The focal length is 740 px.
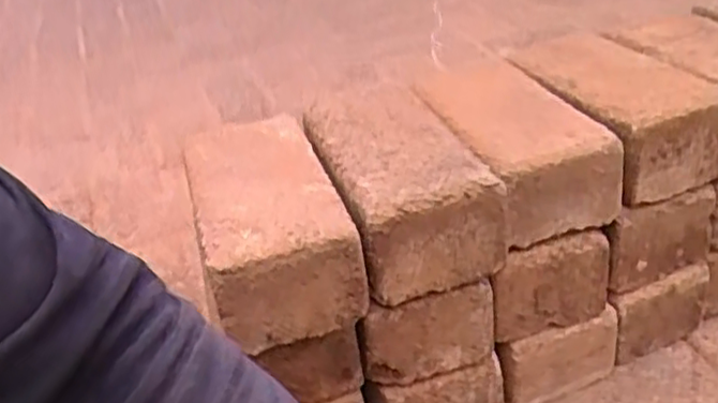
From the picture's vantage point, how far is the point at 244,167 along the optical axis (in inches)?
22.27

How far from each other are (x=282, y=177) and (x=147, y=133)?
0.777 metres

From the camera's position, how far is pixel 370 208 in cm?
50.3

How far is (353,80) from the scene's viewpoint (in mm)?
1309

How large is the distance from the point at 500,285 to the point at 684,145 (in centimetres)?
17.8

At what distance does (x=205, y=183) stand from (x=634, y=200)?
340mm

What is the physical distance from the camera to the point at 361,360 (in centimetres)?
56.5

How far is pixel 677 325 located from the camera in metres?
0.676

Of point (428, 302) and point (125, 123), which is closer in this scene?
point (428, 302)

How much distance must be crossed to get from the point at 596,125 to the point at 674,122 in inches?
2.20

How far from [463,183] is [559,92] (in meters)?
0.163

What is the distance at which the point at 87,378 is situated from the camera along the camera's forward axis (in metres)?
0.254

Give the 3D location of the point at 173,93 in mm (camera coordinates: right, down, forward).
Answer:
(-352, -204, 1399)

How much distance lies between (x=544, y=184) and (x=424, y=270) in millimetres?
107

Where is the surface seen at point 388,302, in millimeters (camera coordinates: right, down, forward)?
(21, 73, 535)

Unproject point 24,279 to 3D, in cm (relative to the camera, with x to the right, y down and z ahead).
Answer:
(-10.7, 2.5, 23.7)

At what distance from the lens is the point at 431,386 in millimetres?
585

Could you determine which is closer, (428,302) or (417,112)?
(428,302)

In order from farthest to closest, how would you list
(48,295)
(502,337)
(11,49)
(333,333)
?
1. (11,49)
2. (502,337)
3. (333,333)
4. (48,295)

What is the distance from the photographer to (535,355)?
2.001ft

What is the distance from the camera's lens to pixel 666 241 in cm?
62.6

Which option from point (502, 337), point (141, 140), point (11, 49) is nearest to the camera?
point (502, 337)

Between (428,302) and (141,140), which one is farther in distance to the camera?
(141,140)
